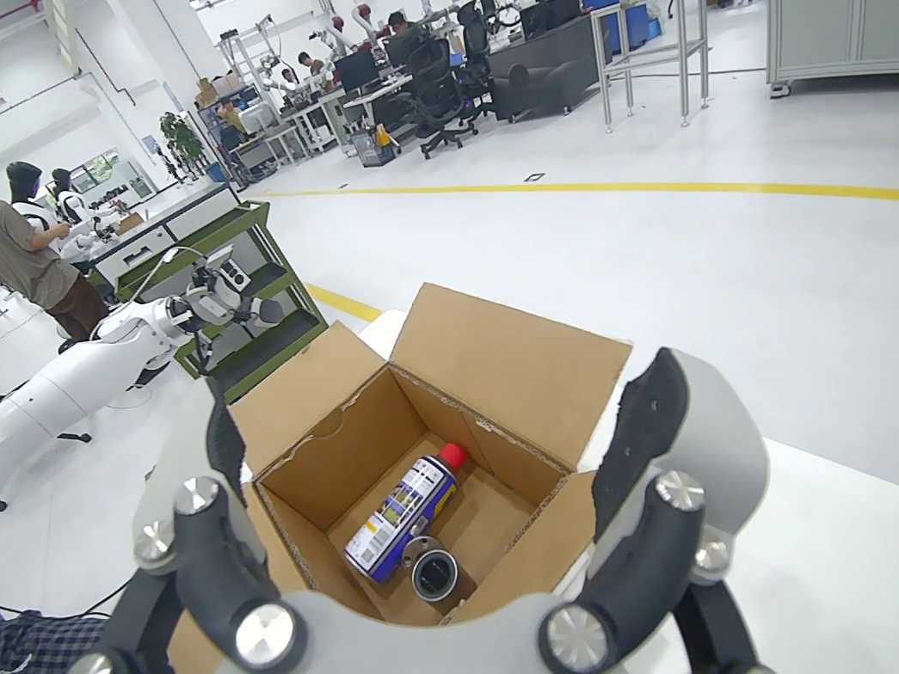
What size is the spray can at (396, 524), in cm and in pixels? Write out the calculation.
Real size ~ 19.3 cm
Opposite edges: (360, 571), (457, 446)
Size in pixels = sqrt((457 - 360)**2 + (571 - 446)**2) = 158 px
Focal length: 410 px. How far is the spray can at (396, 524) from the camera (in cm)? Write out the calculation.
Distance = focal length * real size / size in pixels = 410 * 19.3 / 158 = 50.1 cm
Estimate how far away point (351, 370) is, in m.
0.58
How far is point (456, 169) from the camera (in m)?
3.69
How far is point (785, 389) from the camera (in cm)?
113.0
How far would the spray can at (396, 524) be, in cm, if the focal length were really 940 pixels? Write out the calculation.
Distance = focal length * real size / size in pixels = 940 * 19.3 / 158 = 114.8 cm
